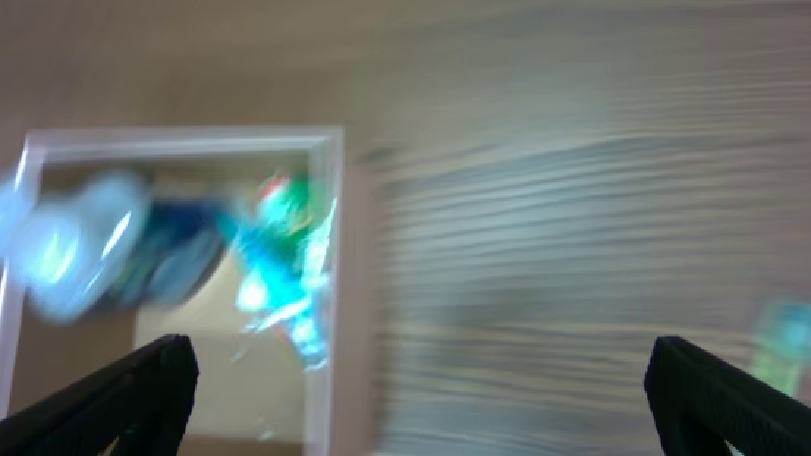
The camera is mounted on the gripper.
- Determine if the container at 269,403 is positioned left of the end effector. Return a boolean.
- True
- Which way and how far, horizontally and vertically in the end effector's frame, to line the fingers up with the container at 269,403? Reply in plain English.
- The in-plane displacement from the gripper axis to the container at 269,403 amounts to 10.0 centimeters to the left and 19.6 centimeters down.
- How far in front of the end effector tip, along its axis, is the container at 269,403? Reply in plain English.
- Counting only the direction the gripper points, the container at 269,403 is ahead of the jaw tips by 16.1 centimeters.
